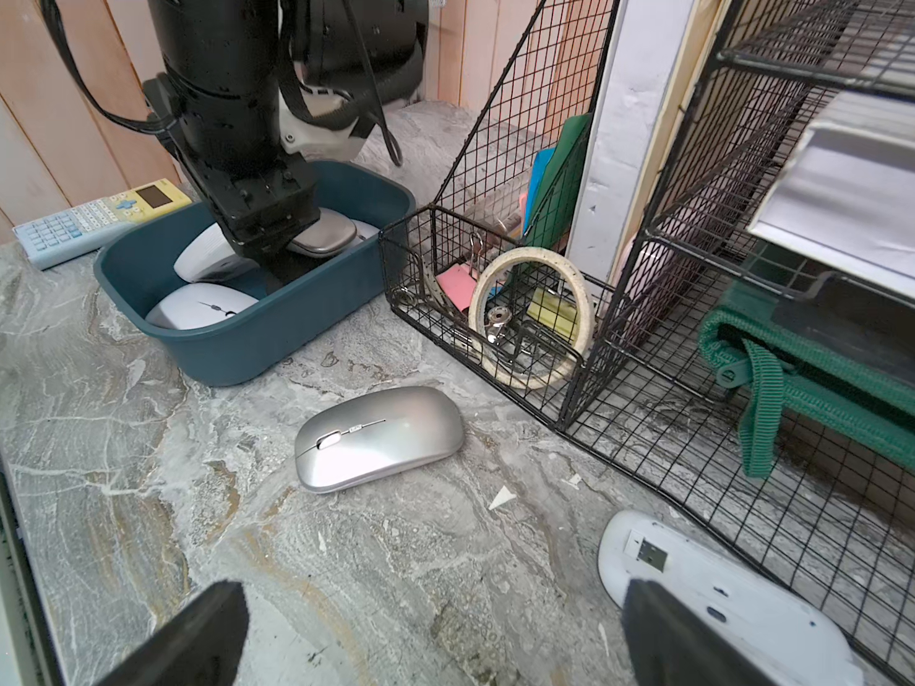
**Question:** Suppose something hits the silver mouse located at 378,437 on the side next to the upturned white mouse located at 729,604. Does the silver mouse located at 378,437 move left or right in the image?
**Answer:** left

**Question:** A mislabeled point sits on the silver mouse located at 378,437 although it was supposed to mark the upturned white mouse located at 729,604. Is the mistake an offset to the right or left?
**Answer:** left

